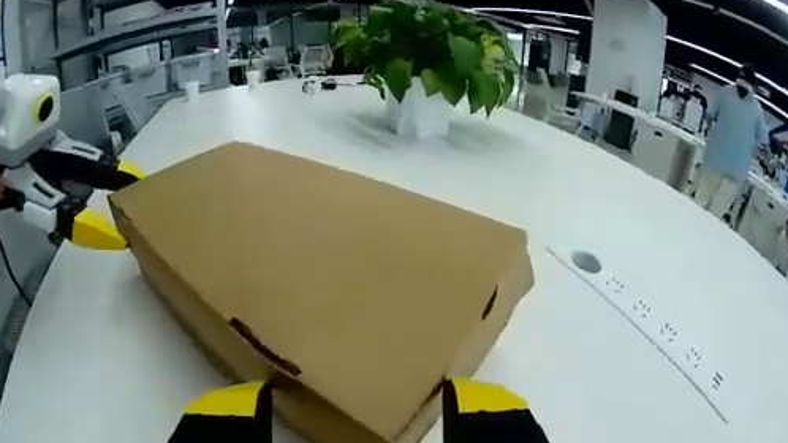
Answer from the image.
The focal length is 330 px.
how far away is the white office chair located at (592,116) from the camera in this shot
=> About 3300 millimetres.
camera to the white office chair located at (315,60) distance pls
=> About 4921 millimetres.
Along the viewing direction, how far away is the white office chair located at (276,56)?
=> About 5293 millimetres.
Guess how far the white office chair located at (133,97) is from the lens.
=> About 1011 millimetres.
